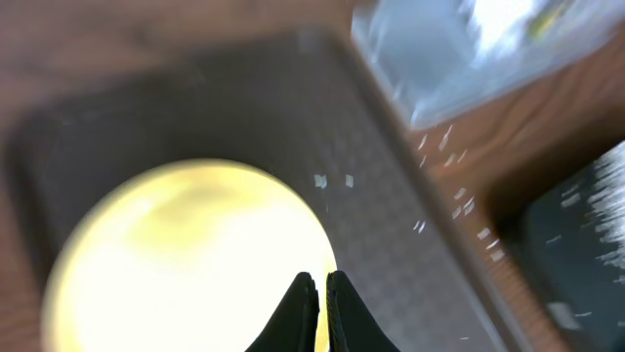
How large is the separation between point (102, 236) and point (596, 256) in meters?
0.444

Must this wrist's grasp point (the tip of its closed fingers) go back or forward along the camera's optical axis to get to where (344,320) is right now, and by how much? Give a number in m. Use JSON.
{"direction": "back", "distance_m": 0.031}

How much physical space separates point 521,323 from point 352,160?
211mm

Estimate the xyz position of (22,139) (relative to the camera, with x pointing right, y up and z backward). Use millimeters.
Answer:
(-229, 29, -246)

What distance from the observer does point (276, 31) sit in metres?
0.323

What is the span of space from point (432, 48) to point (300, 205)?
23.7 cm

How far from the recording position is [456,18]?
0.366 meters

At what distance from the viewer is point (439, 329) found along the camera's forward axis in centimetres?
26.6

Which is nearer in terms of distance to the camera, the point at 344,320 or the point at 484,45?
the point at 344,320

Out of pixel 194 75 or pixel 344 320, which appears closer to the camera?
pixel 344 320

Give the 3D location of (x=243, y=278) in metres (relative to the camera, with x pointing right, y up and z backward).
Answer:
(-0.054, -0.078, -0.242)

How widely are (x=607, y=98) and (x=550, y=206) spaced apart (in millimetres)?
191

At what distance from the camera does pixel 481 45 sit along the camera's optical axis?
352 mm

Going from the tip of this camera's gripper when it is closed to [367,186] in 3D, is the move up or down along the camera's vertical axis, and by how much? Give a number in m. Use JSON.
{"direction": "up", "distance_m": 0.025}

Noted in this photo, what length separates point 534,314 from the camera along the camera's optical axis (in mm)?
286

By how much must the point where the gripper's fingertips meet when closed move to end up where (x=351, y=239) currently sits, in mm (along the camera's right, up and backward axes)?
(32, -20, -178)

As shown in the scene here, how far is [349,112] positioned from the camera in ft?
1.019

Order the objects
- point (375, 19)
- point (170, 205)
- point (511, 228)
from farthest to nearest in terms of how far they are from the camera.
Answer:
point (375, 19) > point (511, 228) > point (170, 205)

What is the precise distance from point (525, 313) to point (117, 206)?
359 mm

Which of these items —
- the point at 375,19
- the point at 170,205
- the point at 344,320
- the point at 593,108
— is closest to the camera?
the point at 344,320

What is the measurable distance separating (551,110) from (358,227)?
0.920 feet

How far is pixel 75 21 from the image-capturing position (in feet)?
0.941

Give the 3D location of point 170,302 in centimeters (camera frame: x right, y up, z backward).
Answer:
(-10.4, -9.1, -22.7)

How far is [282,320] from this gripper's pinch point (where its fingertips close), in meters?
0.030

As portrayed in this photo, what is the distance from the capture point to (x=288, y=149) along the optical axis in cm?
28.8

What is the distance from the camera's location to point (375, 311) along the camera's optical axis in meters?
0.260

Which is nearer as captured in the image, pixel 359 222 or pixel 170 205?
pixel 170 205
